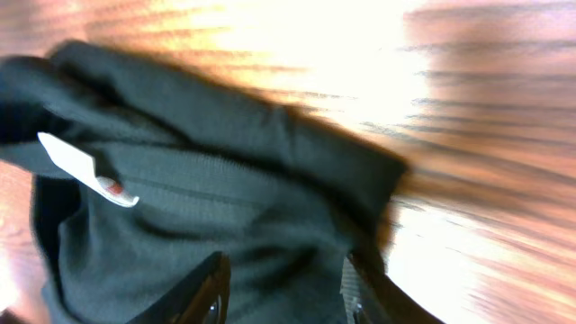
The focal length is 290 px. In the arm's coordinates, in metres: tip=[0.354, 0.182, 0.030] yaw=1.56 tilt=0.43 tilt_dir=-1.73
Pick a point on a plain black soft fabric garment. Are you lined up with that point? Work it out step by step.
Plain black soft fabric garment: at (263, 189)
Spot straight below the gripper: (312, 227)
Offset right in the image ~ -0.022 m
Offset up in the image ~ 0.013 m
Image right, in the arm's axes = (cos(yaw), sin(yaw)) = (cos(1.56), sin(1.56)) = (0.011, 1.000)
Image up, in the arm's axes = (-sin(yaw), cos(yaw)) = (-1.000, 0.011)
Move = offset right * image right + offset up * image up = -0.022 * (0.011, 1.000) + 0.013 * (-1.000, 0.011) = (-0.013, -0.022) m
Goal = tip + move = (0.354, 0.182) + (-0.013, -0.022) = (0.341, 0.160) m
Distance to move = sqrt((-0.013)**2 + (-0.022)**2) = 0.026 m
Lined up (within 0.02 m)? 0.026 >= 0.02, so no
